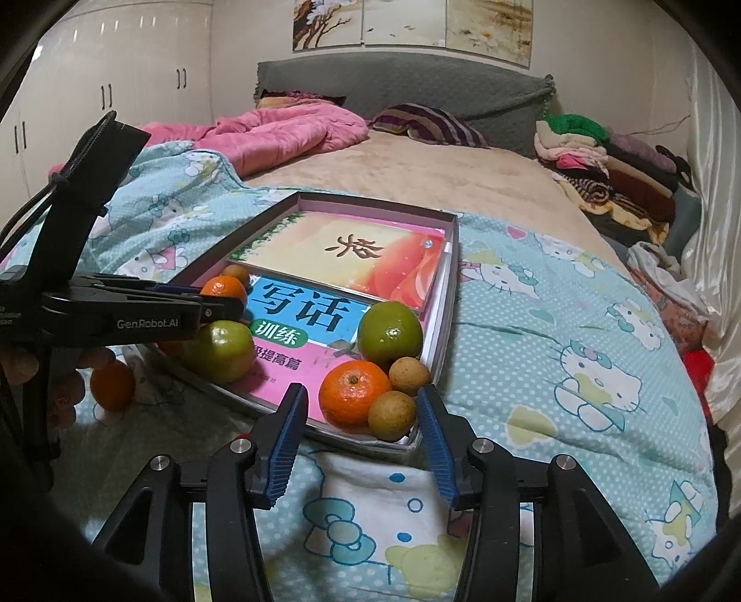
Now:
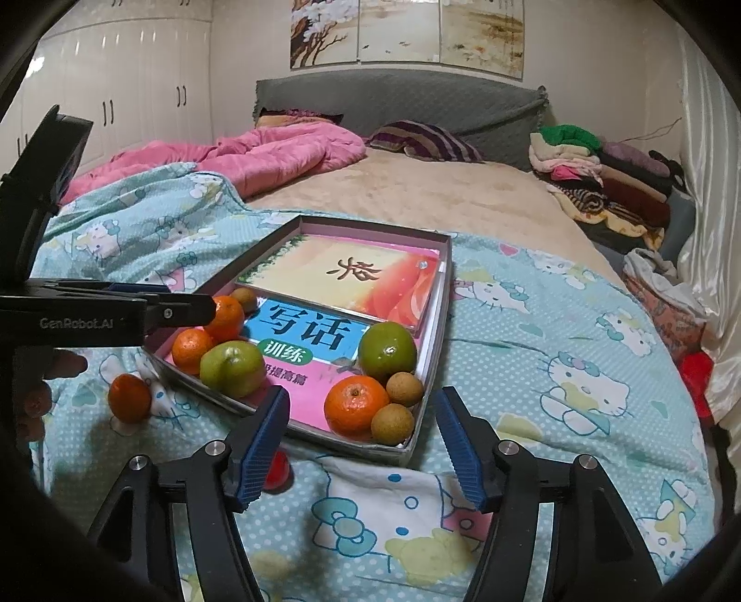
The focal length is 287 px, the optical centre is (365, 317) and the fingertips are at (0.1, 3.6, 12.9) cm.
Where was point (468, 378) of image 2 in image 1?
[477, 365]
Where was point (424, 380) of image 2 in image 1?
[430, 367]
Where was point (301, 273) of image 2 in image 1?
[298, 250]
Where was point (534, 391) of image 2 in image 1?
[547, 382]
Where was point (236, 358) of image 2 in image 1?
[222, 339]
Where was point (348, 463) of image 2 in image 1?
[344, 459]
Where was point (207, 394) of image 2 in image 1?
[193, 380]
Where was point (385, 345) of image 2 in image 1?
[388, 327]
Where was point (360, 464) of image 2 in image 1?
[357, 461]
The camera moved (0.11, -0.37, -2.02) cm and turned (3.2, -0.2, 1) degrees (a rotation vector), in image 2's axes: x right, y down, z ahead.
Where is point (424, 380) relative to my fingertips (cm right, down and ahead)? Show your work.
Match in image 1: (430, 367)
Lens distortion: small
Corrected for the turn = (430, 367) rotated by (-3.2, 0.2, -1) degrees = (433, 383)
Disparity in x = 433 - 424 = 9 px, too small to triangulate
Depth by eye ≈ 19.9 cm
Right of the camera ≈ 4.2 cm
Down from the camera ≈ 4.6 cm
Offset = (right, down, depth) - fingertips = (4.2, 4.6, 19.9) - (0.1, 3.6, 12.9) = (4.1, 1.0, 7.0) cm
Would the fingertips close on that exact spot? no
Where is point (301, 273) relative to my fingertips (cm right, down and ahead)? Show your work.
Match in image 1: (298, 250)
Lens distortion: small
Corrected for the turn = (298, 250) rotated by (-3.2, 0.2, -1) degrees = (299, 268)
Disparity in y = 268 - 273 = -5 px, too small to triangulate
Depth by eye ≈ 30.9 cm
Right of the camera ≈ -7.1 cm
Down from the camera ≈ -4.8 cm
Offset = (right, down, depth) - fingertips = (-7.1, -4.8, 30.9) - (0.1, 3.6, 12.9) = (-7.2, -8.4, 18.0) cm
Would the fingertips close on that exact spot? no
